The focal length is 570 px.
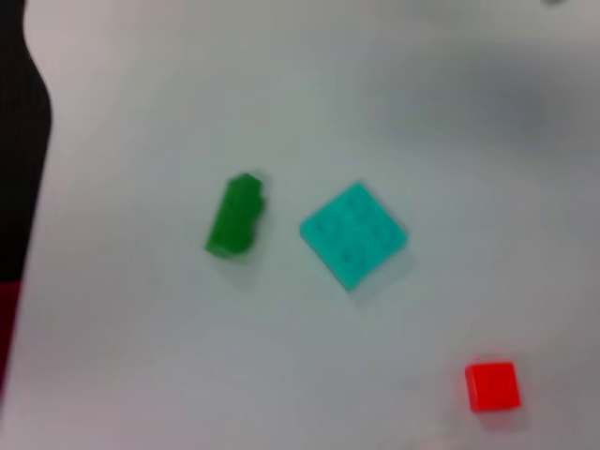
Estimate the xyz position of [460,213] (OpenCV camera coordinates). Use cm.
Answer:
(6.4, -0.6, 23.7)

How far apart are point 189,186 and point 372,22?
116 mm

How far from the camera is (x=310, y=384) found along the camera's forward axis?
0.713 feet

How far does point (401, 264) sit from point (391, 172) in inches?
1.63

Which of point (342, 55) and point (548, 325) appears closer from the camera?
point (548, 325)

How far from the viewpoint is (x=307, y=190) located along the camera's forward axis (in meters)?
0.243

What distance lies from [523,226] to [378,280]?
0.064 metres

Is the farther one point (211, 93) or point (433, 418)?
point (211, 93)

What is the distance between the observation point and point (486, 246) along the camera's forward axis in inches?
9.13

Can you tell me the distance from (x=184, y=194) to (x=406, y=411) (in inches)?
4.98

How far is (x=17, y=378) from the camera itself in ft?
0.728

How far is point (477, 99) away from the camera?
253 millimetres

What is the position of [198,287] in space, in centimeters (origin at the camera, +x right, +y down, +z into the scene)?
(-4.4, 2.4, 23.2)

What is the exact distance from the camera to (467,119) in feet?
0.822

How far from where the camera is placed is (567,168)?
24.1 cm

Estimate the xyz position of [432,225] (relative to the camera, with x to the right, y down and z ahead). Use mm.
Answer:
(53, -1, 236)

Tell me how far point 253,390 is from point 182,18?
177 mm

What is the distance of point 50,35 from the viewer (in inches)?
10.83

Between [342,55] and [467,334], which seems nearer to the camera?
[467,334]

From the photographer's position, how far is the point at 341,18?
27.1 cm

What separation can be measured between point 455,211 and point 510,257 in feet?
0.093
